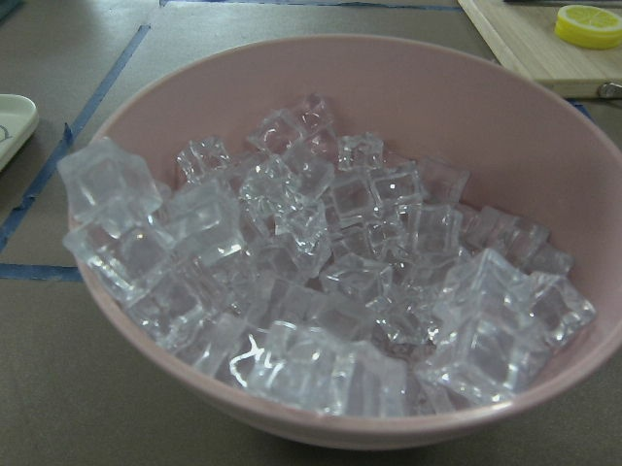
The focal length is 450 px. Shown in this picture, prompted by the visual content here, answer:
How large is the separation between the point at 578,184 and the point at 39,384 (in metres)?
0.253

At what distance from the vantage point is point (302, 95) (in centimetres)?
24.4

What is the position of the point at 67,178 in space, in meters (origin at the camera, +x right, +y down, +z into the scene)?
(-0.077, -0.018, 0.142)

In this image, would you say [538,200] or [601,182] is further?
[538,200]

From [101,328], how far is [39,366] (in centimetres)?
3.1

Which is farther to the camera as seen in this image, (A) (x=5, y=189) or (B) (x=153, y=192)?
(A) (x=5, y=189)

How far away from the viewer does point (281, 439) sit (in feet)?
0.629

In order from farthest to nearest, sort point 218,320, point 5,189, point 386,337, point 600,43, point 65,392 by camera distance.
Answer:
point 600,43
point 5,189
point 65,392
point 386,337
point 218,320

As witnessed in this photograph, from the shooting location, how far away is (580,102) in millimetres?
379

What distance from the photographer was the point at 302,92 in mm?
243

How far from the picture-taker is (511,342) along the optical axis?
141mm

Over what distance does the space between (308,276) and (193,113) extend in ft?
0.317

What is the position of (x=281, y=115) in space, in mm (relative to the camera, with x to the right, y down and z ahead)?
(-16, -64, 240)

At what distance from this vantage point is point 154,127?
0.198m

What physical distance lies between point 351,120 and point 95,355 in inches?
7.01

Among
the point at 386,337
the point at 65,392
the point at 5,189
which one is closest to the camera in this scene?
the point at 386,337

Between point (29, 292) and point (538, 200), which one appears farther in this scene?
point (29, 292)

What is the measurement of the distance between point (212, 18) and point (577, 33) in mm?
359

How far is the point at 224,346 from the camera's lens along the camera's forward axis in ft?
0.443

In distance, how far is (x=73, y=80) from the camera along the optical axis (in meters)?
0.393

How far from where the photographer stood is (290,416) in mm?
105

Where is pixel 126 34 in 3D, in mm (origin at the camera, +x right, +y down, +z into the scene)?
(-187, -204, 456)

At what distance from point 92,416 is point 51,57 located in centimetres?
36.4
